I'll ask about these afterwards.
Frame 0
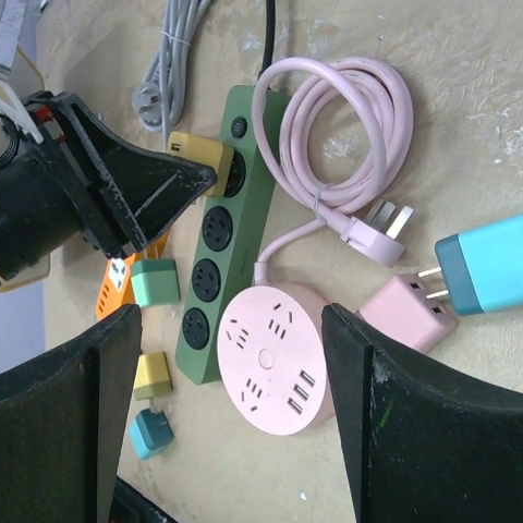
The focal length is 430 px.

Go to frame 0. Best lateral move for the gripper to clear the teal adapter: left.
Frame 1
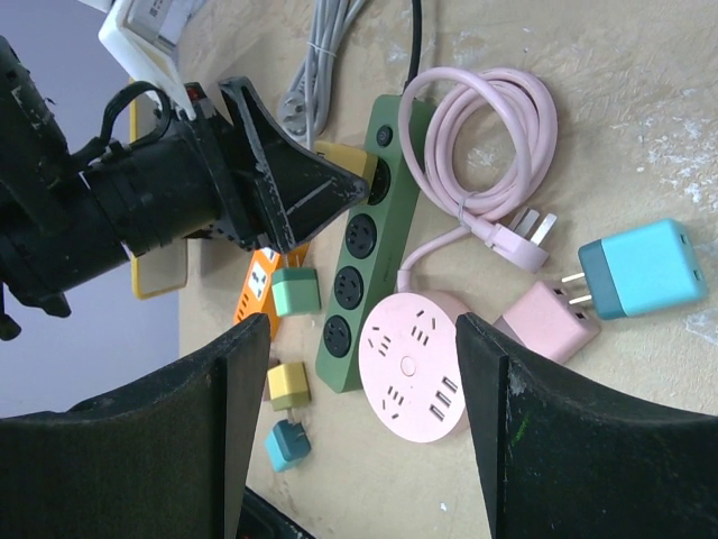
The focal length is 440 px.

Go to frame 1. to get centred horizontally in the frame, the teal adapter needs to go left.
